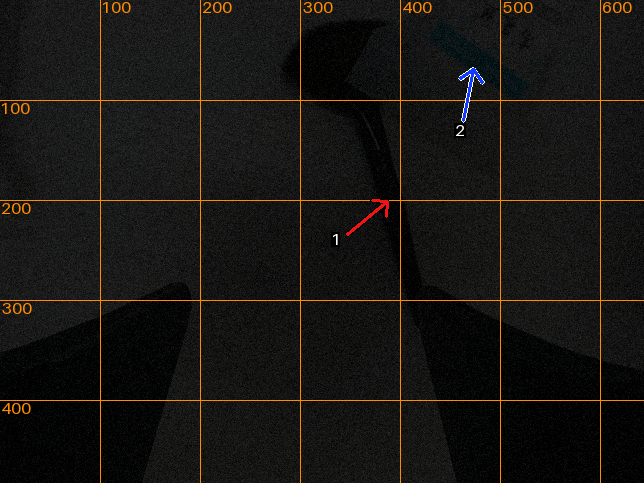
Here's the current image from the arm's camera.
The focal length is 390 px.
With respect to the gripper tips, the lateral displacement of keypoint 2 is 8.6 cm right.
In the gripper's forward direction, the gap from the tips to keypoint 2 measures 12.1 cm.
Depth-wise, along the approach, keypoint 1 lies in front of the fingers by 8.7 cm.
